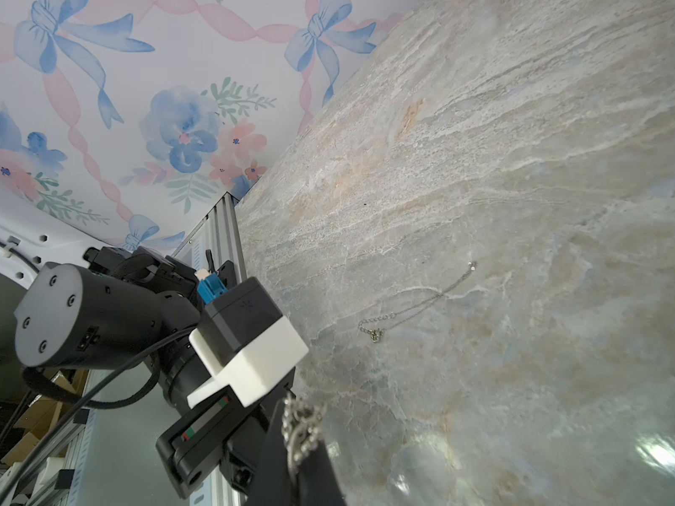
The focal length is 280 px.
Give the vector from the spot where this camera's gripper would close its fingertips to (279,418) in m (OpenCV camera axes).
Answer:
(-0.004, -0.005, -0.013)

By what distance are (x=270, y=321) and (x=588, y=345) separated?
7.63 inches

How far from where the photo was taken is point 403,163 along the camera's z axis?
13.72 inches

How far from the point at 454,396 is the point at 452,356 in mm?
26

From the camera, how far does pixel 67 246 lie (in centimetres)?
22.7

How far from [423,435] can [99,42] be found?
2.062 feet

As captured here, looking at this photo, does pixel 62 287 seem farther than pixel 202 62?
No

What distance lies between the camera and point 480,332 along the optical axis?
22.9 cm

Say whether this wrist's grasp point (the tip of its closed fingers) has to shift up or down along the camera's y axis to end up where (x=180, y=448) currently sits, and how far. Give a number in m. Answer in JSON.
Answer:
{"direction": "down", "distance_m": 0.052}

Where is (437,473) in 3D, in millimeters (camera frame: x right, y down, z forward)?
(66, 140, 205)

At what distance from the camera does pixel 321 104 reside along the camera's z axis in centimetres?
59.2

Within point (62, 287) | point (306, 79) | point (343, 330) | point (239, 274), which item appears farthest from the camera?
point (306, 79)

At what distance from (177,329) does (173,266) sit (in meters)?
0.103

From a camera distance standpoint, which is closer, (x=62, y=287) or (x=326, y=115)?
(x=62, y=287)

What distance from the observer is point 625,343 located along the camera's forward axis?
188mm

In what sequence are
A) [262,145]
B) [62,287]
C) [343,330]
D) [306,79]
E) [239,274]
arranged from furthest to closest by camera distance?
[262,145] → [306,79] → [239,274] → [343,330] → [62,287]

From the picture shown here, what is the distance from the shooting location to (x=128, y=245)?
618 mm

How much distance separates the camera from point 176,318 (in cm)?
20.5

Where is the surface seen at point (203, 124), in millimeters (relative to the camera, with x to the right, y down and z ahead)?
(-262, -233, 521)

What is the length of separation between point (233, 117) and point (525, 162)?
0.487 metres

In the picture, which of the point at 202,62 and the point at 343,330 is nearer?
the point at 343,330

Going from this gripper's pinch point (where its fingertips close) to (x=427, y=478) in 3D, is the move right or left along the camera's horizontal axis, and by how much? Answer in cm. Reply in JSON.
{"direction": "right", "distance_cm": 7.3}

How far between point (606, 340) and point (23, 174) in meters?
0.804

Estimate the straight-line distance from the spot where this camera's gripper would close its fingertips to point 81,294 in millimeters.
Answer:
142

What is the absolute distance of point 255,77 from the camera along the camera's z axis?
512mm

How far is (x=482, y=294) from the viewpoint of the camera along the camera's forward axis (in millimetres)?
240

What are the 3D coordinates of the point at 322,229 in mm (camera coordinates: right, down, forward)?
(-24, -30, 382)
